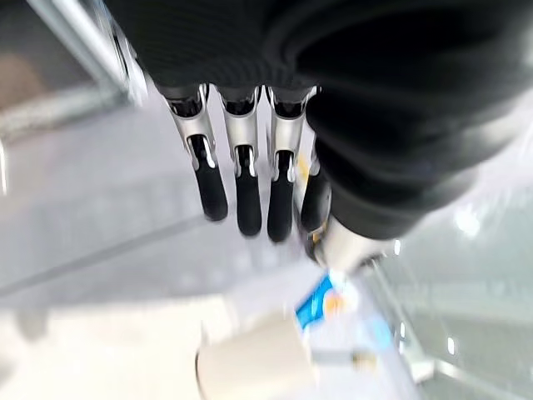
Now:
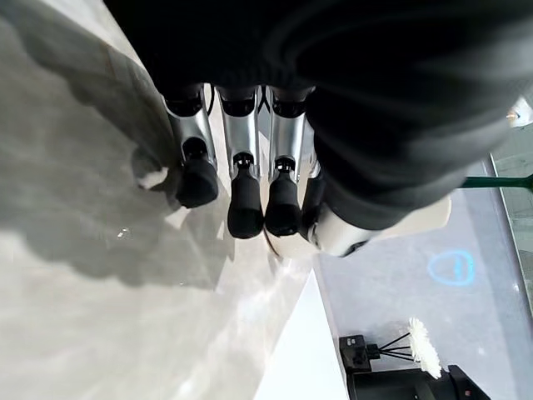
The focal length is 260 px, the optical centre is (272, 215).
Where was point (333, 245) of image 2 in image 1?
on the gripper
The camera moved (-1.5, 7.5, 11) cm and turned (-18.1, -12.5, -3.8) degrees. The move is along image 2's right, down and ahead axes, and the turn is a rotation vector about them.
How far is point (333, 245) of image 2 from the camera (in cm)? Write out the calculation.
Same point in image 1: it moves with the camera, so can't triangulate
Depth by eye ~ 10.4 cm
